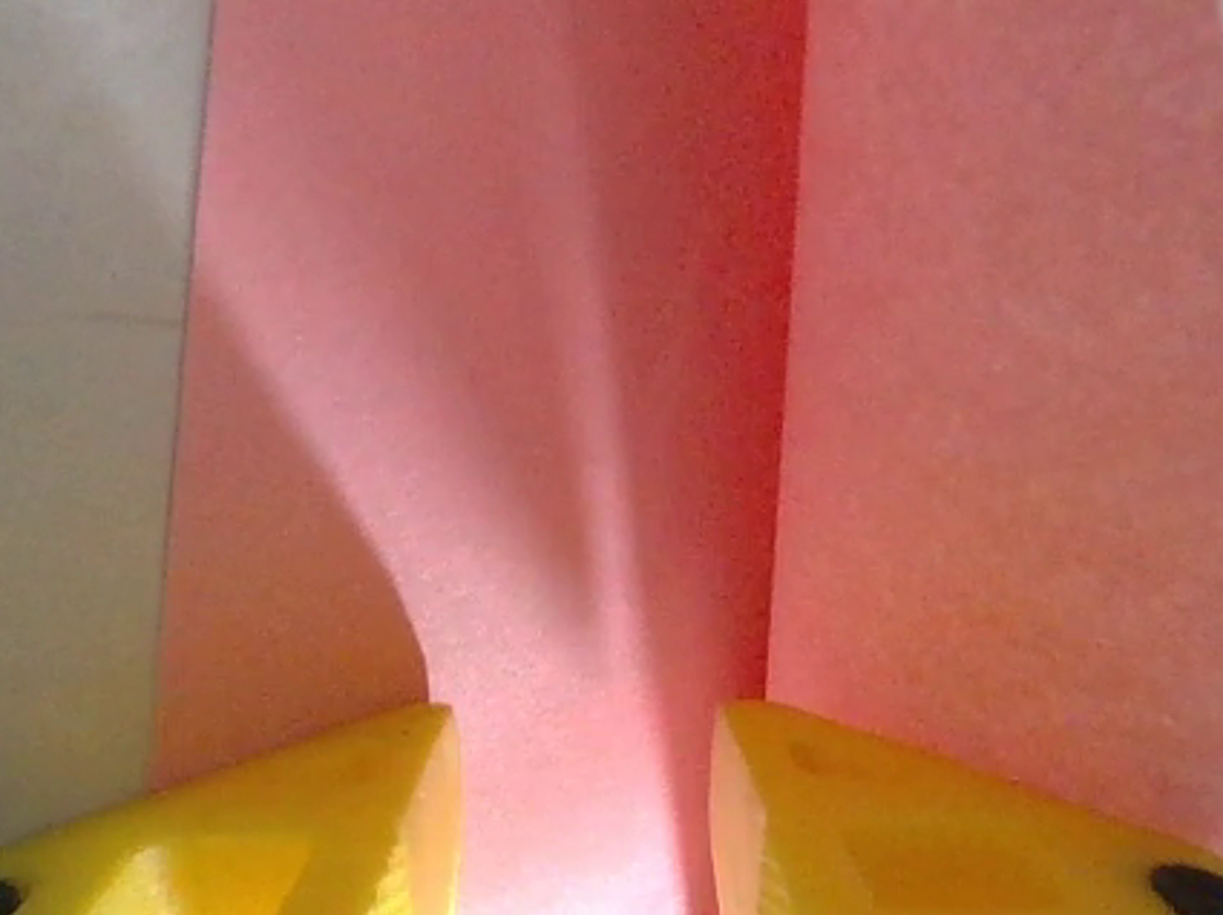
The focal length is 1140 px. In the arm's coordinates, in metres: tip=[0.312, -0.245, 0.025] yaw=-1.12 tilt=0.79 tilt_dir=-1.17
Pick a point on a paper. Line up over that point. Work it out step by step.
Paper: pixel (991, 225)
Going straight down, the gripper lands at: (519, 713)
Offset right in the picture ~ 0.027 m
Offset up in the picture ~ 0.042 m
Picture right, in the arm's axes = (cos(yaw), sin(yaw)) = (cos(-1.12), sin(-1.12)) = (0.436, -0.900)
Picture up, in the arm's axes = (-sin(yaw), cos(yaw)) = (0.900, 0.436)
Move = offset right * picture right + offset up * picture up = 0.027 * (0.436, -0.900) + 0.042 * (0.900, 0.436) = (0.050, -0.006) m
New position = tip + move = (0.312, -0.245) + (0.050, -0.006) = (0.362, -0.251) m
Length of the move = sqrt(0.050**2 + (-0.006)**2) = 0.050 m
Lined up to begin with (within 0.02 m)? 0.050 >= 0.02, so no
